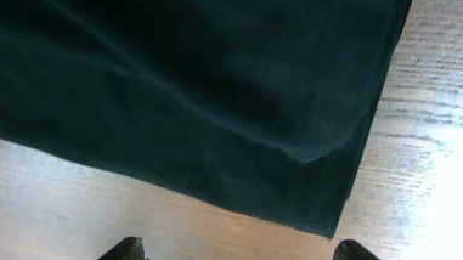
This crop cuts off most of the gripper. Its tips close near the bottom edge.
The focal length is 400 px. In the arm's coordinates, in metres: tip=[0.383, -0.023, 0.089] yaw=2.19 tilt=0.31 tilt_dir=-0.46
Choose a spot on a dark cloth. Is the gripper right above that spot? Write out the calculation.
Dark cloth: pixel (148, 34)
Going straight down, the gripper lands at: (299, 80)
Gap right in the picture ≈ -0.072 m
Gap up in the picture ≈ 0.012 m
Picture right, in the arm's axes = (cos(yaw), sin(yaw)) = (cos(2.19), sin(2.19)) = (-0.580, 0.814)
Picture up, in the arm's axes = (-sin(yaw), cos(yaw)) = (-0.814, -0.580)
Move = gap right × picture right + gap up × picture up = -0.072 × (-0.580, 0.814) + 0.012 × (-0.814, -0.580) = (0.032, -0.066) m
Target = tip + move = (0.383, -0.023) + (0.032, -0.066) = (0.415, -0.089) m
Length of the move = √(0.032² + (-0.066)²) = 0.073 m
Lined up (within 0.02 m)? 0.073 ≥ 0.02, so no
